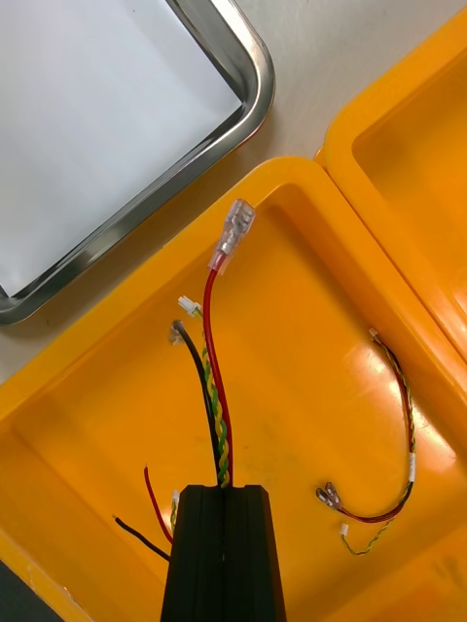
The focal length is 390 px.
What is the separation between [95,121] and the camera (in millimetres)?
258

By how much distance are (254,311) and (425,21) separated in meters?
0.222

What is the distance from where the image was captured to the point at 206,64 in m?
0.252

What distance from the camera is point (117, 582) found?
28.8 centimetres

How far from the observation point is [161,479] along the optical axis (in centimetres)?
30.5

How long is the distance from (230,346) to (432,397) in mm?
154

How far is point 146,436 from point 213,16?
290 millimetres

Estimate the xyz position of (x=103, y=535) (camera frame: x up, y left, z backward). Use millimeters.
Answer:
(-181, 98, -307)

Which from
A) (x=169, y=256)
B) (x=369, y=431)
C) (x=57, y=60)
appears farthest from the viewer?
(x=369, y=431)

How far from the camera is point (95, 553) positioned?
289mm

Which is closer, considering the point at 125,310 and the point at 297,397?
the point at 125,310

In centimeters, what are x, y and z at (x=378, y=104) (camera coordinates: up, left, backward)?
(10.6, -7.9, -19.6)

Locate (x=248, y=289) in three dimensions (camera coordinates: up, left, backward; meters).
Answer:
(0.016, -0.017, -0.279)

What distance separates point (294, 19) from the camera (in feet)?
0.816

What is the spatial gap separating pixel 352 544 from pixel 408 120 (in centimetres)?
32.8

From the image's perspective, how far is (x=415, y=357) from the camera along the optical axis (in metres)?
0.243

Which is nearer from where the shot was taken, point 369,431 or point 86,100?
point 86,100

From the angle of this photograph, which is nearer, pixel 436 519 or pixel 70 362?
pixel 70 362

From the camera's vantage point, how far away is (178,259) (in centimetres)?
21.1

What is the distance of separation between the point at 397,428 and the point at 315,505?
91mm

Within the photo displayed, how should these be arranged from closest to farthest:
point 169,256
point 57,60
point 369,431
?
point 169,256, point 57,60, point 369,431

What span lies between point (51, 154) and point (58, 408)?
0.614 feet

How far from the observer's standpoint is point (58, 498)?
29.5cm
